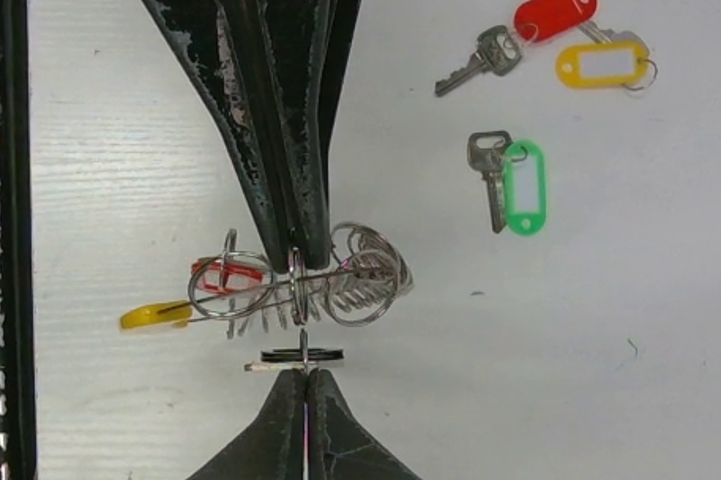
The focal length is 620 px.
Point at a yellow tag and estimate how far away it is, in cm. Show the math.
Location: (587, 65)
Endpoints: (555, 67), (647, 62)
Apparent size = sqrt((647 - 555)**2 + (67 - 62)**2) = 92 px
Physical size ~ 5.1 cm
Depth = focal length * physical size / apparent size = 620 * 5.1 / 92 = 34.4 cm
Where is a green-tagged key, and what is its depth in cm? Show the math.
Location: (524, 158)
Endpoints: (525, 141), (525, 234)
Apparent size = 234 - 141 = 93 px
Physical size ~ 4.8 cm
Depth = focal length * physical size / apparent size = 620 * 4.8 / 93 = 32.0 cm
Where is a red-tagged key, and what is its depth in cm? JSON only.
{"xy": [562, 8], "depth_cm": 31.9}
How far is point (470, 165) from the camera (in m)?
0.317
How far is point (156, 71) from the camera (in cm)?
30.5
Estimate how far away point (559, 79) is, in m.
0.322
